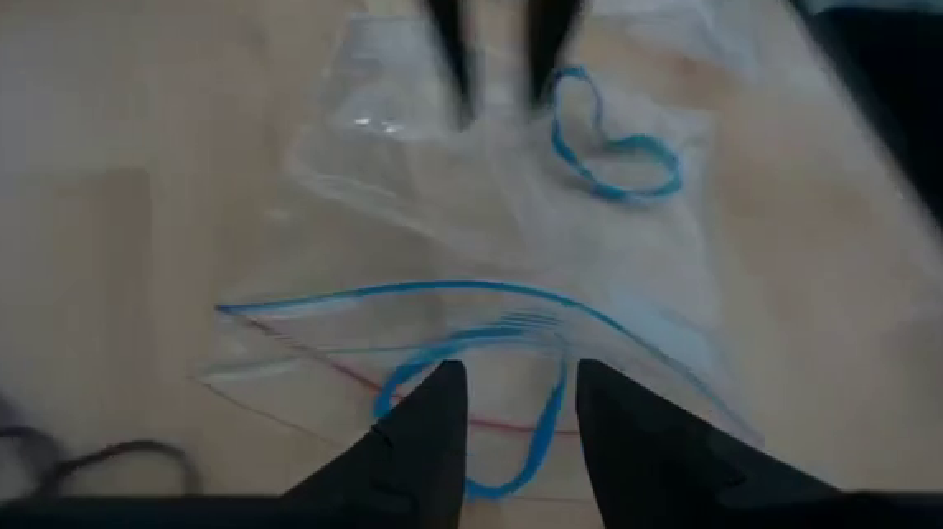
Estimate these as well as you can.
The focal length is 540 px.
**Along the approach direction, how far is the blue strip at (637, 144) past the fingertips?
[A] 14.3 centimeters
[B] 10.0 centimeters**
A

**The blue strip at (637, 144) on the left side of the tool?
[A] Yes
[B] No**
B

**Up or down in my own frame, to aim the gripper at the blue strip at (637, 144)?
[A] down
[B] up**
B

